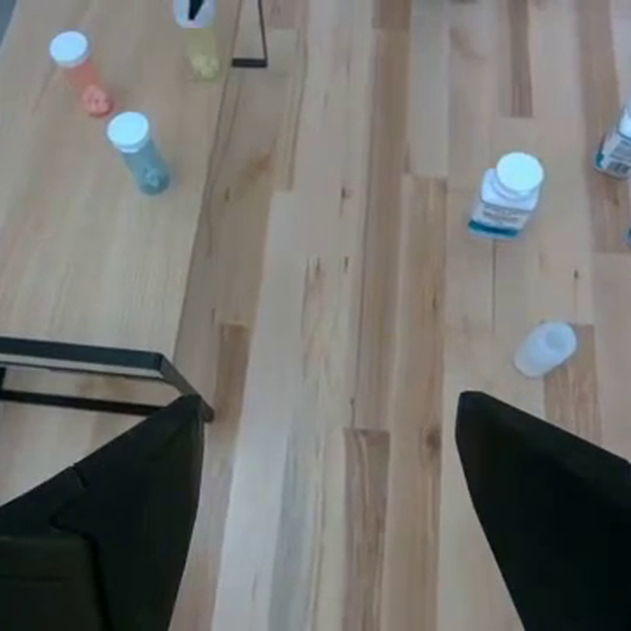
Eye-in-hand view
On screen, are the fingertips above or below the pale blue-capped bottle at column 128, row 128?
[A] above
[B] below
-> B
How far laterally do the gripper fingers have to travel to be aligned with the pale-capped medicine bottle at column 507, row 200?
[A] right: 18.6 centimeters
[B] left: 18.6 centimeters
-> A
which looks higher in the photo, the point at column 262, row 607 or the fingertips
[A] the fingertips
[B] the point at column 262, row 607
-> A
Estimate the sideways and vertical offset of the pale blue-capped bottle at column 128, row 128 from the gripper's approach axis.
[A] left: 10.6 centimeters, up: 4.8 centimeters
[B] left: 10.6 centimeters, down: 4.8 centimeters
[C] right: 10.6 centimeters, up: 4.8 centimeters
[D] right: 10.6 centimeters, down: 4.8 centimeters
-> A
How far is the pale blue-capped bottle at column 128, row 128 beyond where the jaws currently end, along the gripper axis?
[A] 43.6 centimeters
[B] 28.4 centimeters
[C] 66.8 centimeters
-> B
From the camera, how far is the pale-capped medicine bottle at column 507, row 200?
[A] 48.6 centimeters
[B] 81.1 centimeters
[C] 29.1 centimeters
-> A
